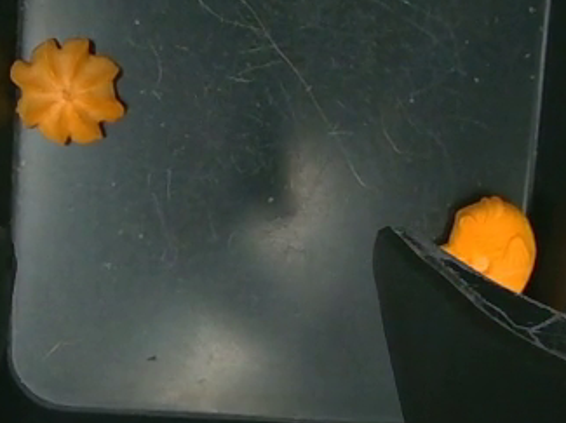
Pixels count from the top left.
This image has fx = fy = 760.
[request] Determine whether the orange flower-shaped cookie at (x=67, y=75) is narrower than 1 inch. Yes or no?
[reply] no
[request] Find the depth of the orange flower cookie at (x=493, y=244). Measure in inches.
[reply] about 11.5 inches
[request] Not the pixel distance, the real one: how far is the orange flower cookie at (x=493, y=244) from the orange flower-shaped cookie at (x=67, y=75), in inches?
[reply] about 7.0 inches
